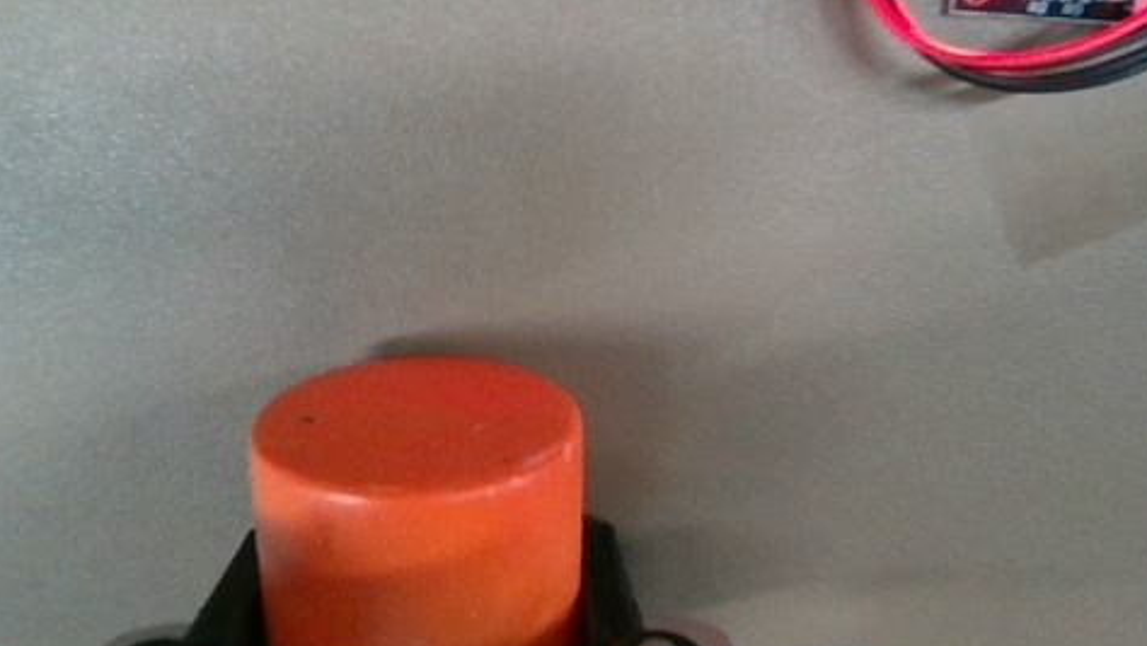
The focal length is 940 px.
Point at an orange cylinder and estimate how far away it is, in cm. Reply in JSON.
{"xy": [417, 482], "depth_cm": 11.4}
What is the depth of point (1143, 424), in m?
0.142
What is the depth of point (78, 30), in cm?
14.5
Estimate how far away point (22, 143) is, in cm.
15.0
